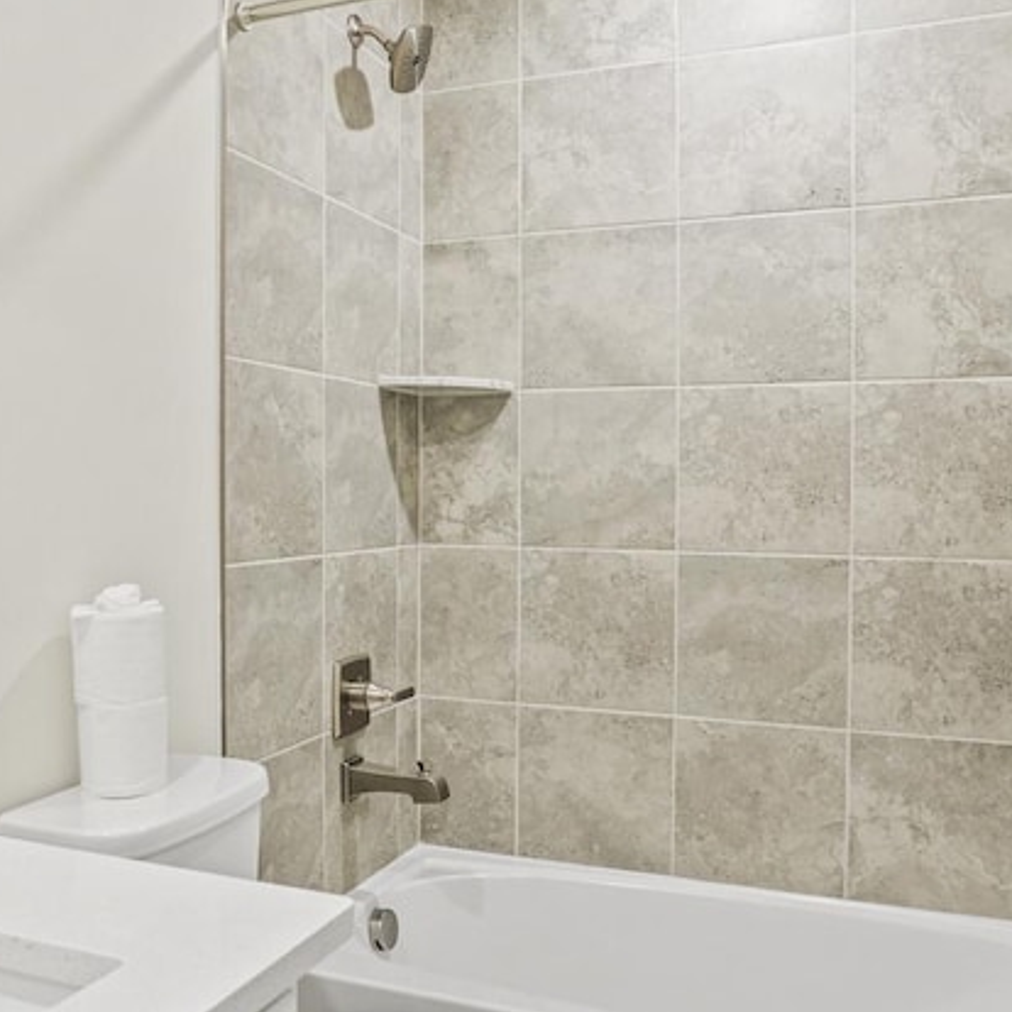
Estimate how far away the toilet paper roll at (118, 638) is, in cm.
152.7
